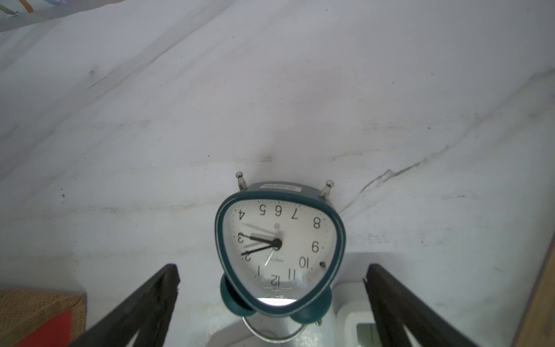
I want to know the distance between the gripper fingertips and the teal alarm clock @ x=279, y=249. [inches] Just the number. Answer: 1.5
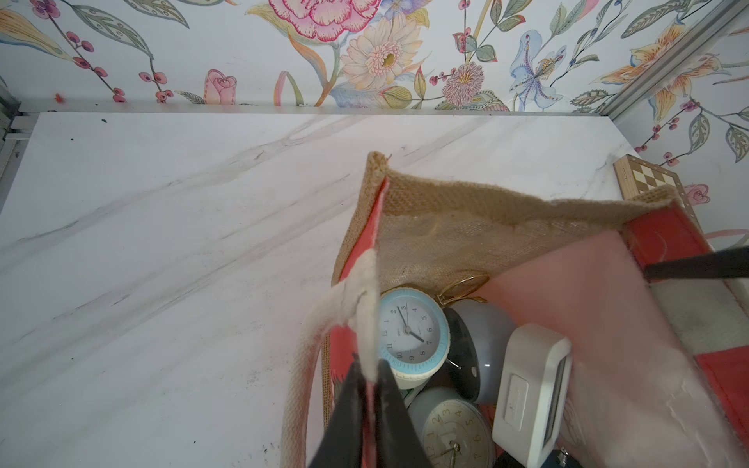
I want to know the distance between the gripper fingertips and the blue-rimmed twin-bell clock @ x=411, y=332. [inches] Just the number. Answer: 6.5
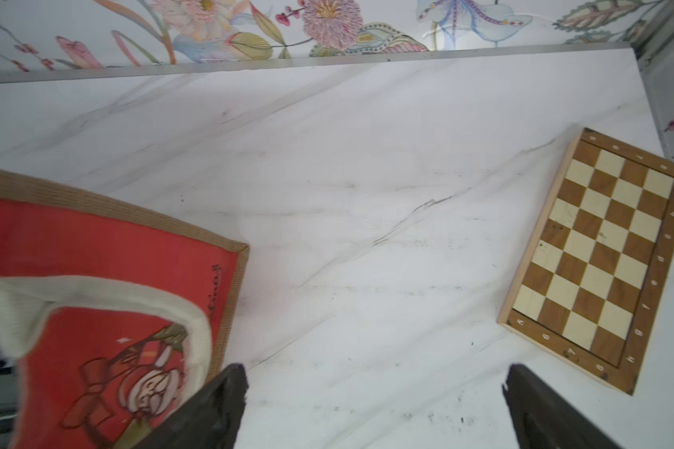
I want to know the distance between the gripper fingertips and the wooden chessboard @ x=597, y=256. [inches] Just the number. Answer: 11.8
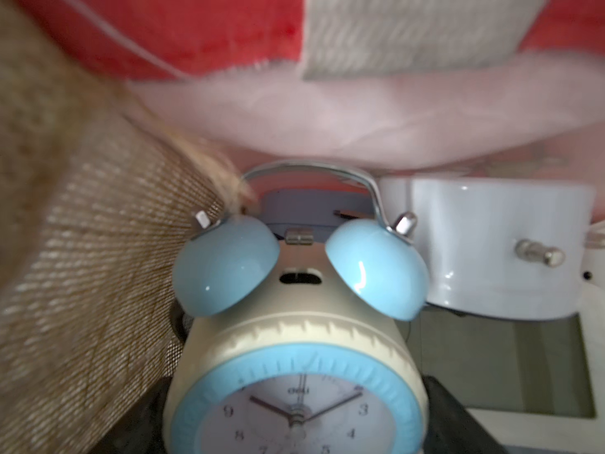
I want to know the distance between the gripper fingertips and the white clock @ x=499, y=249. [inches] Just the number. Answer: 3.3
